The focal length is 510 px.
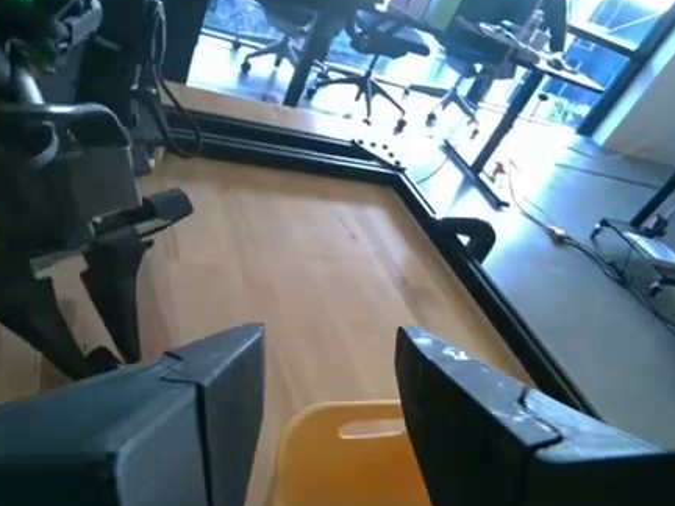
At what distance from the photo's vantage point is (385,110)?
3.637m

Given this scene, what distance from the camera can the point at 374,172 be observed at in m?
0.656

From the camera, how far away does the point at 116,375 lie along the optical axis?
66 millimetres

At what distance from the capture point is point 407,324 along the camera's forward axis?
18.37 inches

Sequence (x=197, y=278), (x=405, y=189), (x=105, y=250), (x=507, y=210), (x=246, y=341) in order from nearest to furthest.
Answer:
1. (x=246, y=341)
2. (x=105, y=250)
3. (x=197, y=278)
4. (x=405, y=189)
5. (x=507, y=210)

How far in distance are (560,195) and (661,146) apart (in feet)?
5.943

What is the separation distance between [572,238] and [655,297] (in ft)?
1.724

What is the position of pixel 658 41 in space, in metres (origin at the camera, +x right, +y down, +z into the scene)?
(2.679, -1.779, 4.535)

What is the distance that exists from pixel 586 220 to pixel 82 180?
3690mm

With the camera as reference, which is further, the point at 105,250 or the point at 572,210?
the point at 572,210

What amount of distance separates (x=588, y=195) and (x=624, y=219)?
0.290 m

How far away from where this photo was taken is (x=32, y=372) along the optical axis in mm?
278

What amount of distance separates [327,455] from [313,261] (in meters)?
0.234

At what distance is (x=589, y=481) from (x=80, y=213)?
246mm

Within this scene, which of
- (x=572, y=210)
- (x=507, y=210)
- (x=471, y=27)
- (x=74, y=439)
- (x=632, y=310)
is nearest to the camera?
(x=74, y=439)

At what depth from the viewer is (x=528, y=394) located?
75mm

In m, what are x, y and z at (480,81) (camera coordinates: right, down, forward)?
(1.048, -1.270, 3.895)

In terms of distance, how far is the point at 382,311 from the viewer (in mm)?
464

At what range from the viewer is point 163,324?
0.347 metres

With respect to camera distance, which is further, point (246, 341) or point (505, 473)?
point (246, 341)

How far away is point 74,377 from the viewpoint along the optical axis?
273 millimetres

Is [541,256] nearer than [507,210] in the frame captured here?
Yes

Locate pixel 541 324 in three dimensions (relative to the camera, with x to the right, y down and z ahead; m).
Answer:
(0.861, 0.304, 2.249)
